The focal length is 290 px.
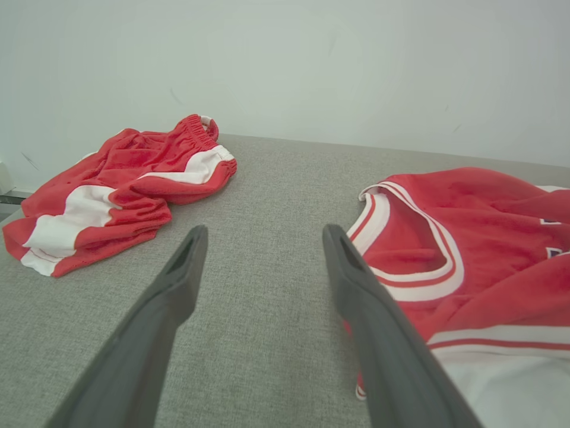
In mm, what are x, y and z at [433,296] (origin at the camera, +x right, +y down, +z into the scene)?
(87, 49, 172)

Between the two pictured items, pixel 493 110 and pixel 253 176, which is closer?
pixel 253 176

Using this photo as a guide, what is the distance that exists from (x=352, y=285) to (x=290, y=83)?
57.2 cm

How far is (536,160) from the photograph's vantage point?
61.1 centimetres

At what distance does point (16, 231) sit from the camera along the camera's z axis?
0.21 meters

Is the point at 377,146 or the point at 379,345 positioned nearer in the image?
the point at 379,345

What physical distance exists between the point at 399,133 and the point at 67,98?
2.480ft

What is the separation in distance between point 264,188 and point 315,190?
5.6 centimetres

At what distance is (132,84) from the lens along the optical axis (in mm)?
609

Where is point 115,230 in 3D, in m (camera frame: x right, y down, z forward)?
(-0.138, 0.013, 0.222)

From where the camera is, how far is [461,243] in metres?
0.23

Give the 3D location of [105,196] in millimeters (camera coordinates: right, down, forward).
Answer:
(-156, -16, 237)

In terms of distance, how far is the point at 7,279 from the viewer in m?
0.21

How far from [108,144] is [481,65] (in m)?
0.63

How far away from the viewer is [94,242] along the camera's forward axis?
0.22m

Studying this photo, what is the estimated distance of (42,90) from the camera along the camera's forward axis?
2.073 feet

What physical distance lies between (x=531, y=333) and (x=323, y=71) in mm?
535

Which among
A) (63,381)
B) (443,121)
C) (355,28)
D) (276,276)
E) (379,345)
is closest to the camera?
(379,345)

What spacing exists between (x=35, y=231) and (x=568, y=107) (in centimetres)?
83.3

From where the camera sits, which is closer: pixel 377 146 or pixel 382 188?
pixel 382 188

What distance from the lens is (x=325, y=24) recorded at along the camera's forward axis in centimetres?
52.9

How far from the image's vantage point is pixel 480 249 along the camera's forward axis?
0.732 ft

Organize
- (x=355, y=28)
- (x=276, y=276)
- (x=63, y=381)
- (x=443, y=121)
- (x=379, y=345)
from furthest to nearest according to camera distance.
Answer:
1. (x=443, y=121)
2. (x=355, y=28)
3. (x=276, y=276)
4. (x=63, y=381)
5. (x=379, y=345)
